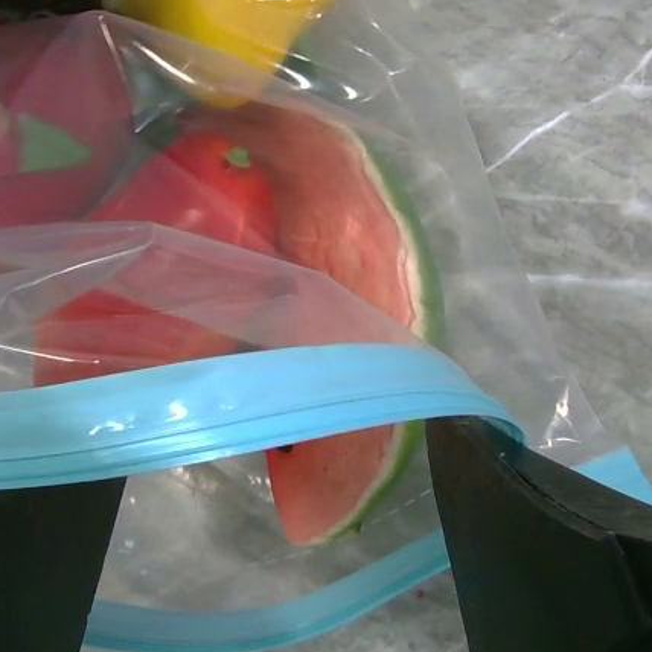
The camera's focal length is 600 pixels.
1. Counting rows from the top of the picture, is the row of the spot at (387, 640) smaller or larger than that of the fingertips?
The row number is larger for the spot at (387, 640).
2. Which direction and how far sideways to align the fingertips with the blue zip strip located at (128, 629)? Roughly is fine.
Roughly 5 centimeters left.
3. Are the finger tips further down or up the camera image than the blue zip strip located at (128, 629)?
In the camera image, the finger tips appear further up.
